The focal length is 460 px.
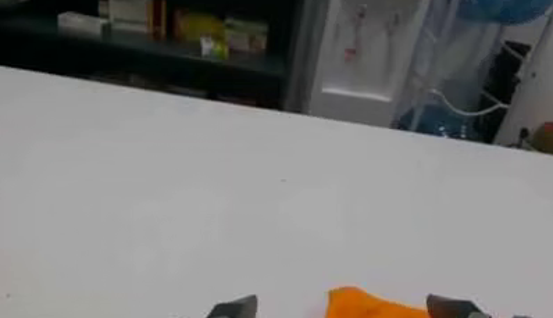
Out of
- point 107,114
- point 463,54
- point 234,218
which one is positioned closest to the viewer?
point 234,218

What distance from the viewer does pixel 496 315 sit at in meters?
0.252

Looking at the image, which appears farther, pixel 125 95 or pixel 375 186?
pixel 125 95

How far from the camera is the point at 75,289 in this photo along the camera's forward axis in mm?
230

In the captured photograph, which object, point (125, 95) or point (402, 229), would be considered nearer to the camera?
point (402, 229)

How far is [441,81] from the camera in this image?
1819 mm

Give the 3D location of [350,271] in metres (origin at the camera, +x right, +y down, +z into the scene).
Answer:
(0.045, 0.067, 0.268)

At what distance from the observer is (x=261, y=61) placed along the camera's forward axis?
60.89 inches

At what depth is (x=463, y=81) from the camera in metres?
1.814

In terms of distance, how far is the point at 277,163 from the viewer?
364 millimetres

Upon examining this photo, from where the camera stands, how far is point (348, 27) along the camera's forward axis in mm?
1368

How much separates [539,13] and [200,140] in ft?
4.315

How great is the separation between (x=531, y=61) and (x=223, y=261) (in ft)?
5.034

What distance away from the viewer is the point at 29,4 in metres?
1.550

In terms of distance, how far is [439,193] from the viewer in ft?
1.195

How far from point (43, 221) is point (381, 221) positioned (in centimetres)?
21.0

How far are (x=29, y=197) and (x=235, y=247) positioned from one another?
12.5 cm

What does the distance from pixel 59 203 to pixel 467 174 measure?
32.4cm

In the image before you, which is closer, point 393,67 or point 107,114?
point 107,114

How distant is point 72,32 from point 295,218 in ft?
4.480

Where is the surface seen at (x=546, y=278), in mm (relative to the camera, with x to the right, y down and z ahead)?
(185, 81, 290)

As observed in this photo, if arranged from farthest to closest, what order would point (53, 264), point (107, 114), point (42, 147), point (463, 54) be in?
point (463, 54)
point (107, 114)
point (42, 147)
point (53, 264)

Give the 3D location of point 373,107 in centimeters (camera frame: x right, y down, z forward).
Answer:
(31.6, -16.5, 148.6)
